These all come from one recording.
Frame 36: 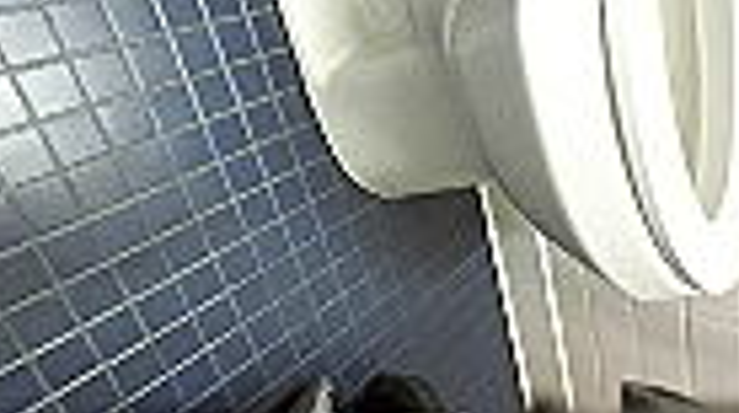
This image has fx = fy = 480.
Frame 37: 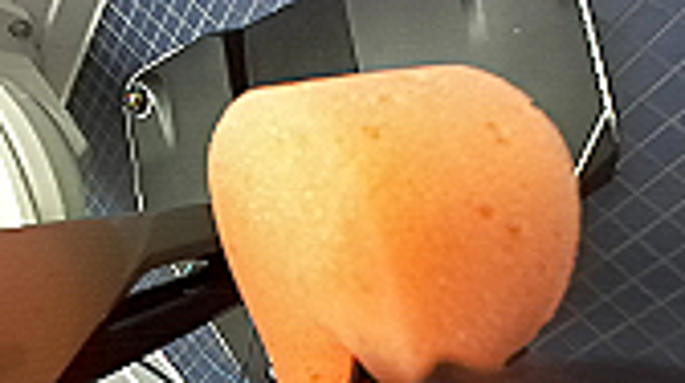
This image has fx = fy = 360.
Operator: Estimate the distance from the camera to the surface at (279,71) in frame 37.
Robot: Roughly 20.3 in from the viewpoint.
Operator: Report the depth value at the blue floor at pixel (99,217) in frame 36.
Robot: Maybe 20.3 in.
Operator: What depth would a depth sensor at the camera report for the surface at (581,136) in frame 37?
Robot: The camera is 13.0 in from the surface at (581,136) in frame 37.
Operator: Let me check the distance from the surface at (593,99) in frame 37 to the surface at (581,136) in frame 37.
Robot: It's about 1.4 in.
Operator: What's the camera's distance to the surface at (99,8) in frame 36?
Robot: The camera is 19.8 in from the surface at (99,8) in frame 36.
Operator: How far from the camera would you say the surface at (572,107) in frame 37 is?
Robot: Its depth is about 13.2 in.
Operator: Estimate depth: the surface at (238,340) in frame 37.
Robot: 20.5 in or so.
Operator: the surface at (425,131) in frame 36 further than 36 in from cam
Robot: Nope.
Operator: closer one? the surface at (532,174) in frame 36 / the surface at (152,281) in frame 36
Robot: The surface at (532,174) in frame 36, I think.
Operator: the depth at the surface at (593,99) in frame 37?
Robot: I'd say 12.9 in.
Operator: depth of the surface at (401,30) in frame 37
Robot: It's 15.7 in away.
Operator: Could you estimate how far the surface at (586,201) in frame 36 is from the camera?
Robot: Roughly 14.9 in.
